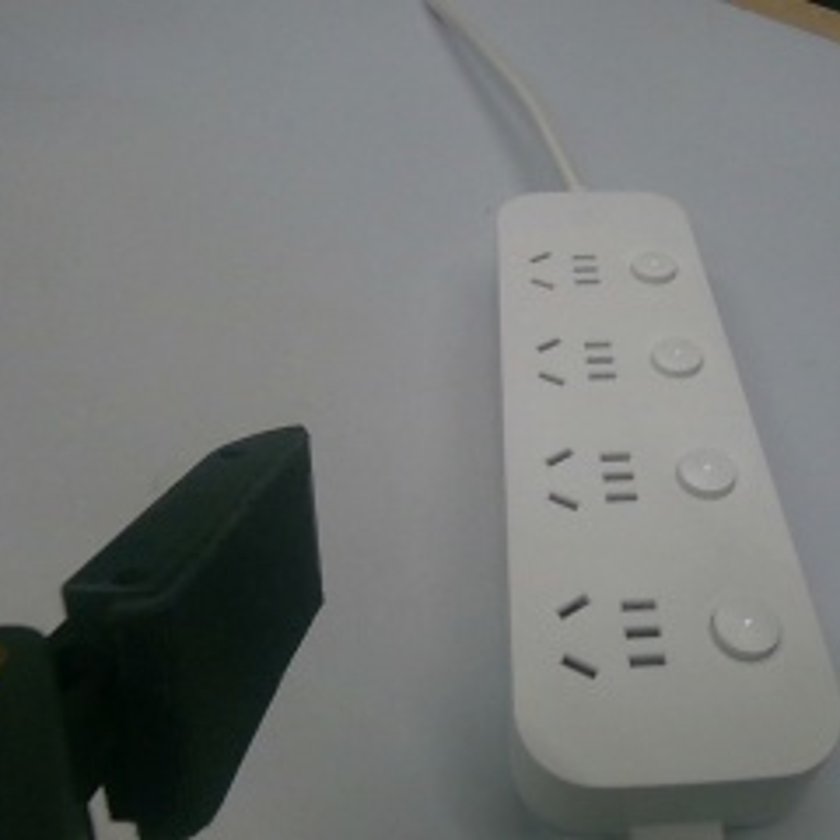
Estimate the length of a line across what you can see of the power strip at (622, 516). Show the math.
Real size ≈ 6.6 cm
Opposite edges: (508, 520), (781, 511)
Size in pixels = √((781 - 508)² + (520 - 511)²) = 273 px
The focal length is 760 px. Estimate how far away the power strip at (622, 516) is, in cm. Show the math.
Distance = focal length × real size / size in pixels = 760 × 6.6 / 273 = 18.4 cm
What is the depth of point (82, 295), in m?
0.279
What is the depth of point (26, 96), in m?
0.381
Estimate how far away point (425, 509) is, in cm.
22.0
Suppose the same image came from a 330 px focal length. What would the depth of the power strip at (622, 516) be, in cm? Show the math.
Distance = focal length × real size / size in pixels = 330 × 6.6 / 273 = 8.0 cm
